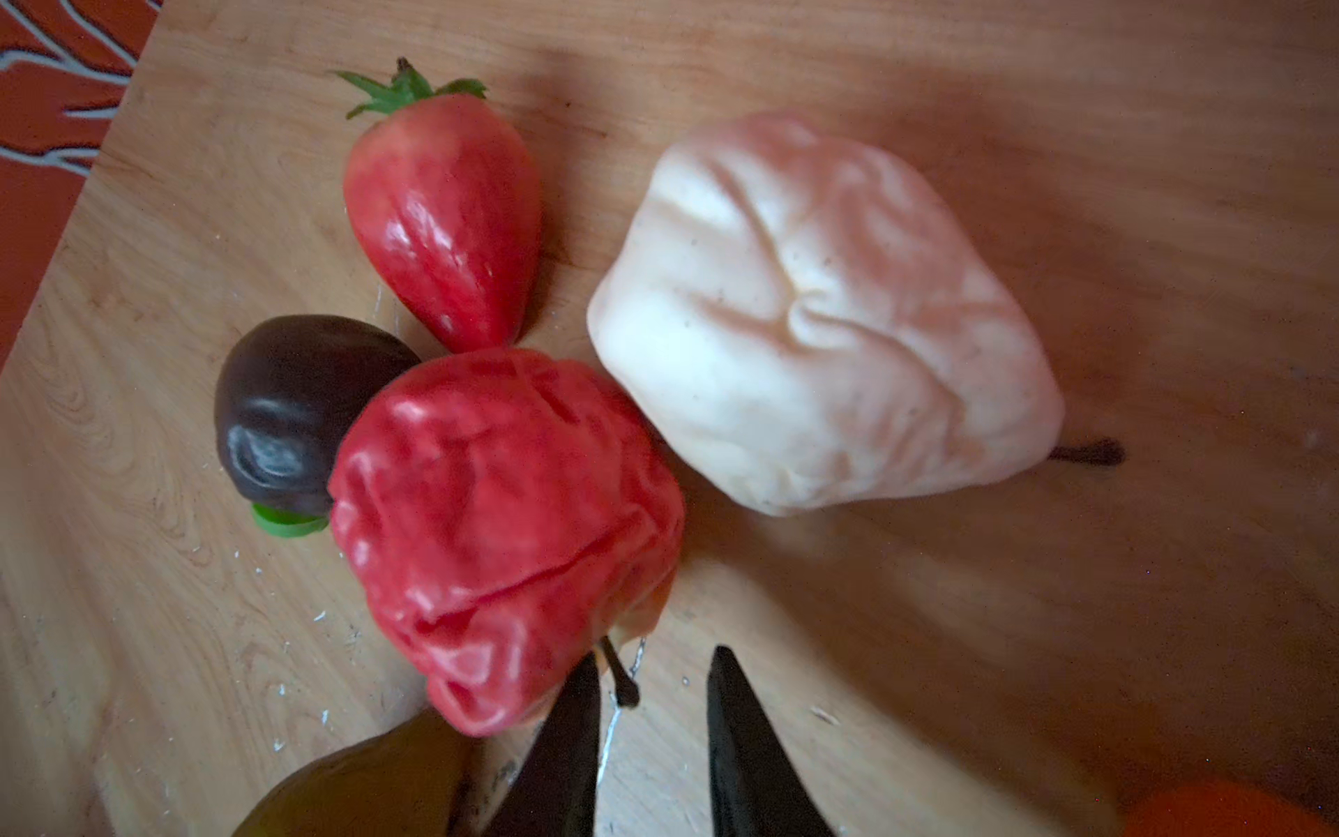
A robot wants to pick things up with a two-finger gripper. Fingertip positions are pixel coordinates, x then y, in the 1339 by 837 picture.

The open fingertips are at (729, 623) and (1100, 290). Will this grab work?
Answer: No

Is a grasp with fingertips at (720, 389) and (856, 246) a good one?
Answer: No

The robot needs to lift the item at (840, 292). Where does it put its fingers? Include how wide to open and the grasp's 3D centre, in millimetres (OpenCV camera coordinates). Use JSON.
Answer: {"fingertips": [[649, 481], [939, 137]], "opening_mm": 81, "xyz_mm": [26, -15, 91]}

